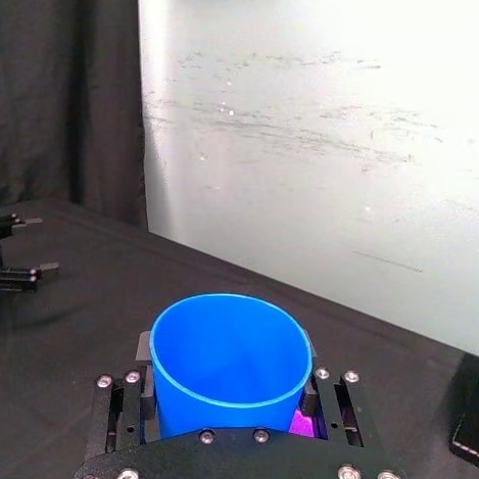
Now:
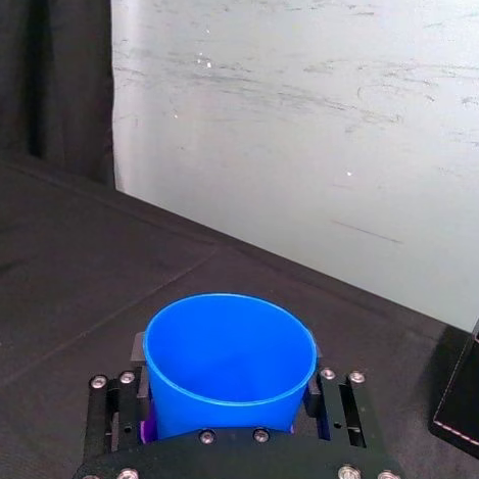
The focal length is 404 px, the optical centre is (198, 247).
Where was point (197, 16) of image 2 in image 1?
[219, 71]
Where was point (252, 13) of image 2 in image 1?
[270, 68]
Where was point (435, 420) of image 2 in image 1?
[454, 441]
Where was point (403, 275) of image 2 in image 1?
[426, 301]
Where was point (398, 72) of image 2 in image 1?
[407, 116]
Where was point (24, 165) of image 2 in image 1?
[68, 213]
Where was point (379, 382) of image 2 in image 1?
[404, 407]
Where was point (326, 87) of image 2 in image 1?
[341, 131]
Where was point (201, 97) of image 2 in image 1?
[225, 141]
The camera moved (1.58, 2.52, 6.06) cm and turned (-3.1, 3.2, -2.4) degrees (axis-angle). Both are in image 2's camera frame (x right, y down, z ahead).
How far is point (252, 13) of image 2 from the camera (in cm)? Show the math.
In image 1: (270, 68)
Lens distortion: small
With the camera's turn undone = (270, 68) rotated by (3.1, -3.2, 2.4) degrees = (256, 46)
Parallax in y = 46 − 13 = 33 px
Pixels from centre = 46 − 247 = -201 px
Depth = (focal length × move down − pixels from centre × move ahead) / parallax = (404 × 2.52 − (-201) × 6.06) / 33 = (1018.08 − (-1218.06)) / 33 = 2236.14 / 33 = 67.8 cm
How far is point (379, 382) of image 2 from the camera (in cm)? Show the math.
In image 1: (404, 407)
Lens distortion: small
With the camera's turn undone = (404, 407) rotated by (3.1, -3.2, 2.4) degrees = (367, 386)
Parallax in x = 367 − 379 = -12 px
Pixels from centre = 367 − 198 = 169 px
Depth = (focal length × move right − pixels from centre × move ahead) / parallax = (404 × 1.58 − 169 × 6.06) / (-12) = (638.32 − 1024.14) / (-12) = -385.82 / (-12) = 32.2 cm
